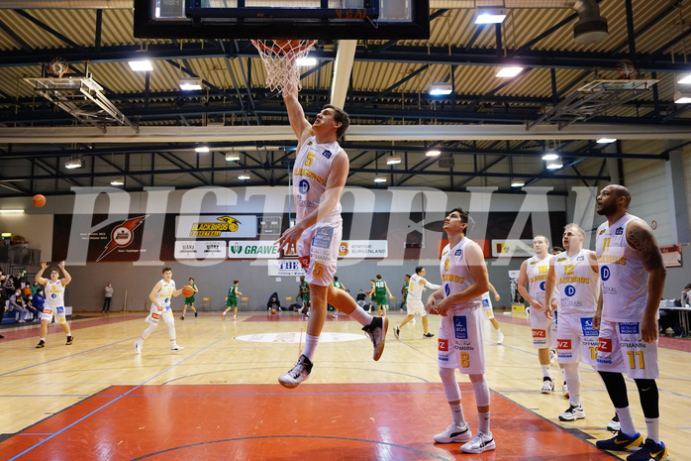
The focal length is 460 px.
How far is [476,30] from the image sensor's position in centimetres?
1233

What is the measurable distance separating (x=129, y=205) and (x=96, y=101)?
55.1 ft

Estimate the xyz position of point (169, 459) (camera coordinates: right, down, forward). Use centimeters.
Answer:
(-152, 198, 396)

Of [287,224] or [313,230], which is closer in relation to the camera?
[313,230]

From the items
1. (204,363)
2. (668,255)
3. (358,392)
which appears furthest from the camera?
(668,255)

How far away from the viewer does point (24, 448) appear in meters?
4.22

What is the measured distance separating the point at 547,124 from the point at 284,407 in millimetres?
14601

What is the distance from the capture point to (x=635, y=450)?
423cm

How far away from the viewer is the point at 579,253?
19.3ft

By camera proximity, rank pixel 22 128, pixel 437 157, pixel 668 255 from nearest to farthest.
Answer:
pixel 22 128 → pixel 668 255 → pixel 437 157

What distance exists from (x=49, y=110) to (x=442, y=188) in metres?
21.5

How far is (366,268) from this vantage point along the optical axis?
28281 millimetres

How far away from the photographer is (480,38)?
42.1 ft

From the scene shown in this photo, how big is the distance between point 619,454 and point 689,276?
1879cm

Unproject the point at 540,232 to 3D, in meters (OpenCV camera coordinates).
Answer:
(12.28, 0.12, 28.84)

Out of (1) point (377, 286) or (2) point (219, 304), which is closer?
(1) point (377, 286)

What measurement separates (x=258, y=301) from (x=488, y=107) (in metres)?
17.6

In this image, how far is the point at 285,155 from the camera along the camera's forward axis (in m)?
25.0

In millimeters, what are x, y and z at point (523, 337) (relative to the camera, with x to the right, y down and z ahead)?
(5448, 3278, 14008)

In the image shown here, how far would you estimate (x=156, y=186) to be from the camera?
93.1 ft

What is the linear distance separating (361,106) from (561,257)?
42.0ft

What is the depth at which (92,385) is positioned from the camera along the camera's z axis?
7.14m

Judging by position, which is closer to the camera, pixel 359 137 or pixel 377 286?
pixel 359 137
